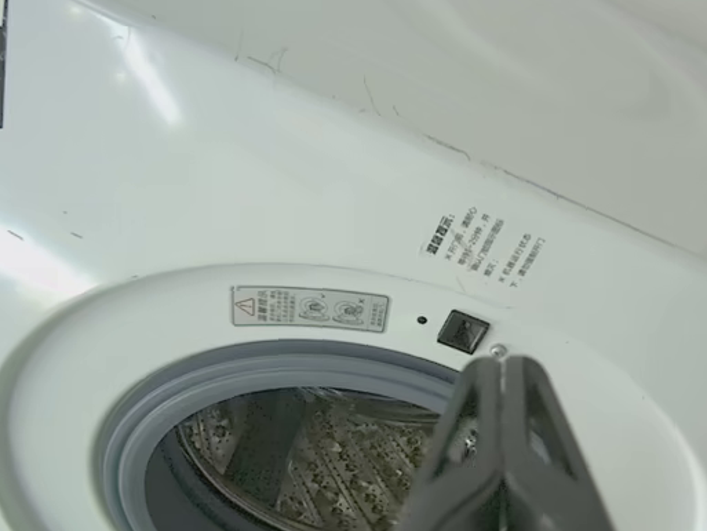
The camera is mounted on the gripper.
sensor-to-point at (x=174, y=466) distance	22 inches.
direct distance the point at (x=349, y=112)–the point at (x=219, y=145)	2 inches.
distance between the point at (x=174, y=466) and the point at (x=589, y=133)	16 inches.
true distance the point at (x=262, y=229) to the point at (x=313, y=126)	2 inches.
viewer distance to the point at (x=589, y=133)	14 inches.
